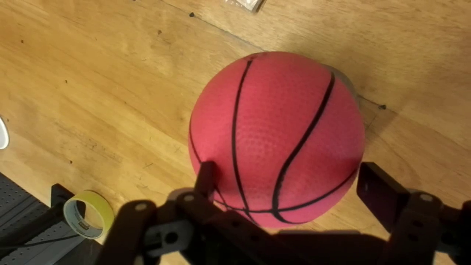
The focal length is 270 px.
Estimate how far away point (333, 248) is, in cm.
8.8
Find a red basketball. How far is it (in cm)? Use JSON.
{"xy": [277, 129], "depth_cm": 13.6}
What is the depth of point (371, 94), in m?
0.25
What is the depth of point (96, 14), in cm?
33.6
